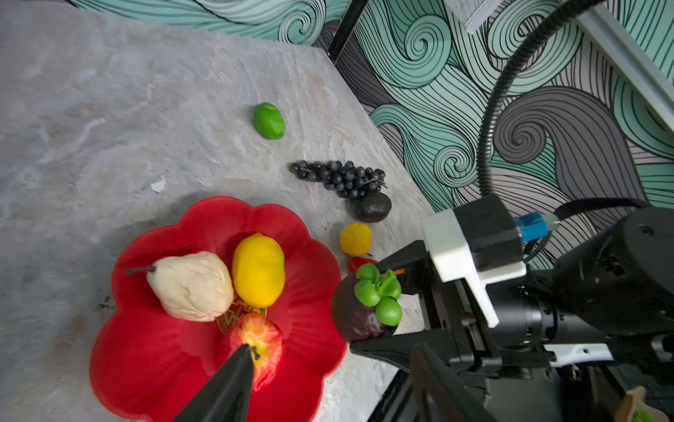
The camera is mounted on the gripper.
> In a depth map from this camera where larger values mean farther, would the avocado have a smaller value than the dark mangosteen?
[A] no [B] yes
[A] no
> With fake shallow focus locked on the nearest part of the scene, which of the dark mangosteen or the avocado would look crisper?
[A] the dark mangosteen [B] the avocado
[A] the dark mangosteen
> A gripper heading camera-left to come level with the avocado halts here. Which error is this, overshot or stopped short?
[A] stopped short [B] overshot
[B] overshot
